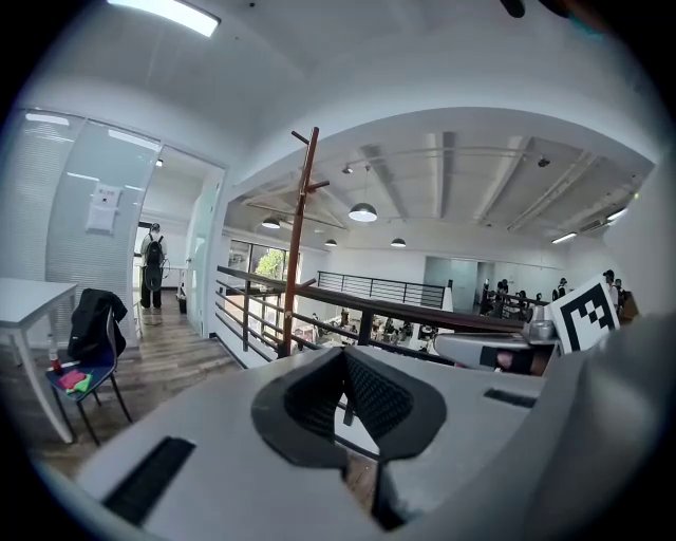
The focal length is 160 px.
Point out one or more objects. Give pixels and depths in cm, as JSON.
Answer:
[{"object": "stand", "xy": [295, 243], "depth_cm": 56.0}]

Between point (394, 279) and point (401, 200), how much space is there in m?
2.796

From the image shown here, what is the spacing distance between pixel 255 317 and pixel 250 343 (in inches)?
13.96

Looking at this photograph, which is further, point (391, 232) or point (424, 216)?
point (391, 232)

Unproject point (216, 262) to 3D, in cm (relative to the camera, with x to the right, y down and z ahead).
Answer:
(-162.6, -8.8, 178.8)

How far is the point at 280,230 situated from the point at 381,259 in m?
3.848

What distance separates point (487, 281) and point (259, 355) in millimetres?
6965

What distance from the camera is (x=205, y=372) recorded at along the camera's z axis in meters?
1.112

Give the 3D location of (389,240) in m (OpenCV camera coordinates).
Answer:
(1.787, -1.050, 5.601)

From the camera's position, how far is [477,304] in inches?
185.42

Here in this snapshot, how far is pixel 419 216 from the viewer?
4686mm

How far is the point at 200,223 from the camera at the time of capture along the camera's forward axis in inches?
75.87

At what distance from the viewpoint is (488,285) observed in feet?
14.648

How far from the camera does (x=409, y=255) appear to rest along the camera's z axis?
5.462 metres

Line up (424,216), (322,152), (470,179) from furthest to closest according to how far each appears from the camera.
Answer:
(424,216) → (470,179) → (322,152)

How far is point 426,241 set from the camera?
5.093 m

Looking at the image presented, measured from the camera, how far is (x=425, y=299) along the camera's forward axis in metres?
5.407
